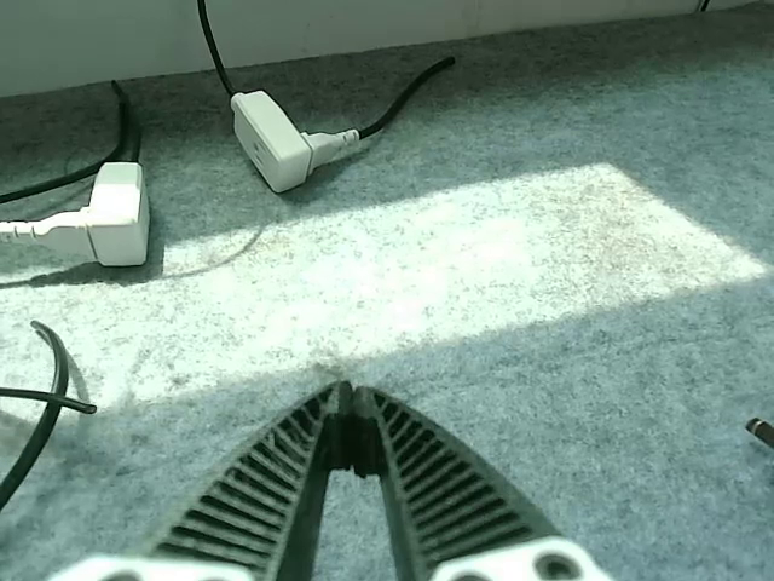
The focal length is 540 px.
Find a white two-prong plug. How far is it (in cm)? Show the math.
Pixel: (286, 154)
Endpoints: (262, 90), (319, 166)
Apparent size = sqrt((319 - 262)^2 + (166 - 90)^2) = 95 px
Actual size: about 5.0 cm
Depth = focal length * actual size / apparent size = 540 * 5.0 / 95 = 28.4 cm
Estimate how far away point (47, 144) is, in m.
0.334
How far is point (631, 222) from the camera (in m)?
0.285
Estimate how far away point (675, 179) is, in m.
0.310
